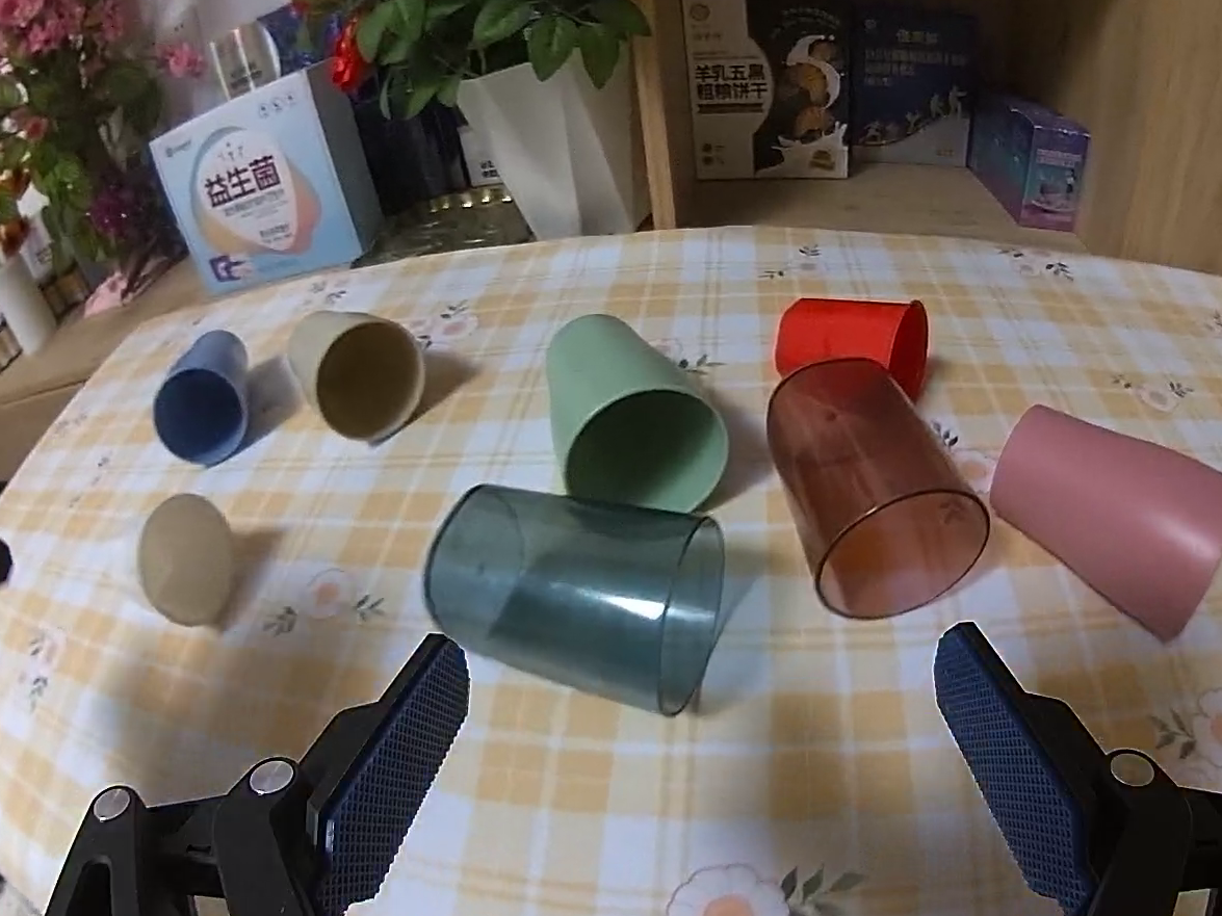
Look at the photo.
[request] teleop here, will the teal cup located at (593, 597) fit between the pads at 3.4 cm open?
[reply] no
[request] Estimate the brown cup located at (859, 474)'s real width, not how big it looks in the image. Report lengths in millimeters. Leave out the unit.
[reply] 61
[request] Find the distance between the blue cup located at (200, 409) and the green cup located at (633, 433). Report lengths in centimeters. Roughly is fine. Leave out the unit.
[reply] 32
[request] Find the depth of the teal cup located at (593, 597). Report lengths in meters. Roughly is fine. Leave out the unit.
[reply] 0.19
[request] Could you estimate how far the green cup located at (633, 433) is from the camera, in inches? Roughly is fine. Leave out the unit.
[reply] 12
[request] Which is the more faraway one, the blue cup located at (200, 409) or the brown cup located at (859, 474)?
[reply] blue cup
